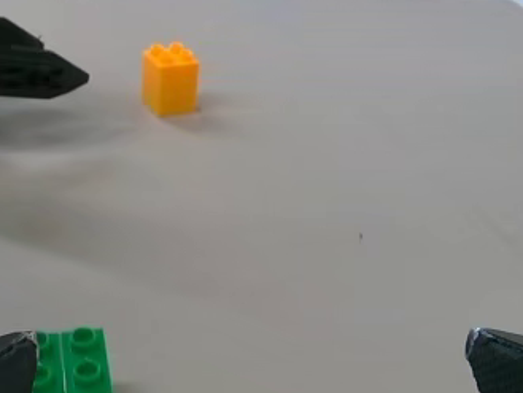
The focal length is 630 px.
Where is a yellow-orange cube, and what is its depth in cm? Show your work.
Position in the image: (167, 67)
Edges: (170, 45), (170, 113)
Apparent size = 113 - 45 = 68 px
Physical size ≈ 4.8 cm
Distance = focal length · physical size / apparent size = 630 · 4.8 / 68 = 44.5 cm
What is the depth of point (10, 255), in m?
0.307
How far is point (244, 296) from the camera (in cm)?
29.7
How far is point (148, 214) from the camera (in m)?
0.347
